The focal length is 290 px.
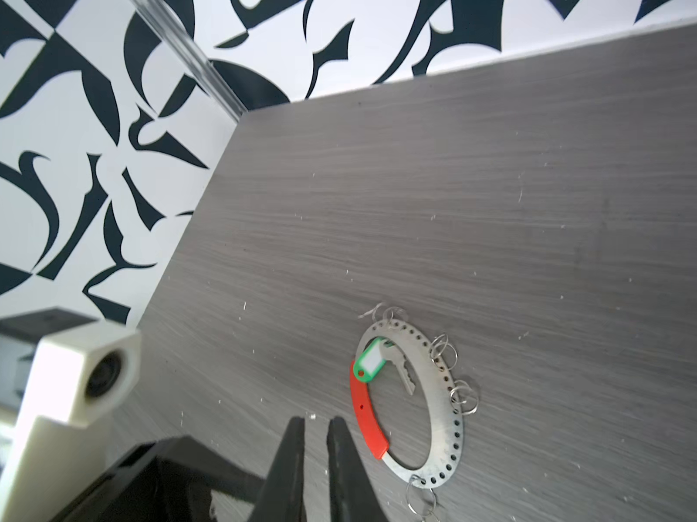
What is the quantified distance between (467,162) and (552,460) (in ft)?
0.889

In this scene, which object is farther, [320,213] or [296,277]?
[320,213]

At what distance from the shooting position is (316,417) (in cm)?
30.1

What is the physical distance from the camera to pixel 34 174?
1.326 feet

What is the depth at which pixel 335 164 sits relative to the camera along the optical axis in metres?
0.445

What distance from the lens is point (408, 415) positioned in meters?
0.269

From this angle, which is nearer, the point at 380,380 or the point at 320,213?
the point at 380,380

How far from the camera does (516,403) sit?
0.800 feet

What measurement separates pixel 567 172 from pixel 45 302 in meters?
0.738

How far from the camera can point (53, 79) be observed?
41.0 centimetres

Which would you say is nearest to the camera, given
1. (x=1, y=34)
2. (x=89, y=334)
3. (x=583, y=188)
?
(x=89, y=334)

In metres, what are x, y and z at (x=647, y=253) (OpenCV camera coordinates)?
(0.228, -0.005, 0.253)

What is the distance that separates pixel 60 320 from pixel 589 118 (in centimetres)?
43.6

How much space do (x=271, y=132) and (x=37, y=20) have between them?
364 mm

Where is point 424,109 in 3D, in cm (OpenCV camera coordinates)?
(10.0, -19.3, 41.5)

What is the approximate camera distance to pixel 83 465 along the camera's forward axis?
11.7 centimetres

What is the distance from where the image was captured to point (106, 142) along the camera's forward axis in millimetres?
478

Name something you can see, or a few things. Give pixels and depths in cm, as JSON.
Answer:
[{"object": "red sleeve", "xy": [364, 420], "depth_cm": 27.9}]
